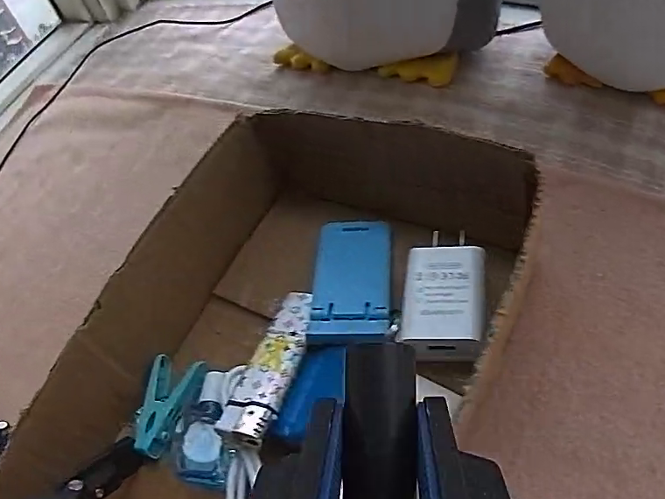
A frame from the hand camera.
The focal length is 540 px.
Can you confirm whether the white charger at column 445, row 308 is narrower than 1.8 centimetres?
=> no
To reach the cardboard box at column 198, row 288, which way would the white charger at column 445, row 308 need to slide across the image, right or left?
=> left
